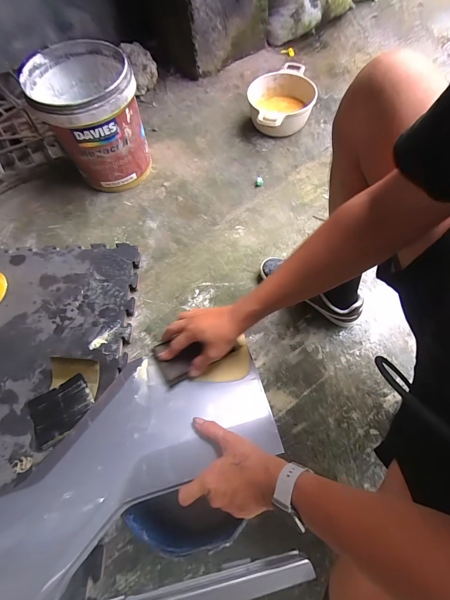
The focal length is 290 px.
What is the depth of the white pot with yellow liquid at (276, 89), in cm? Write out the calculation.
Opposite edges: (286, 63), (285, 137)
True size ≈ 28.1 cm
Size in the image = √((286 − 285)² + (137 − 63)²) = 74 px
Distance = focal length × true size ÷ size in the image = 290 × 28.1 ÷ 74 = 110.1 cm
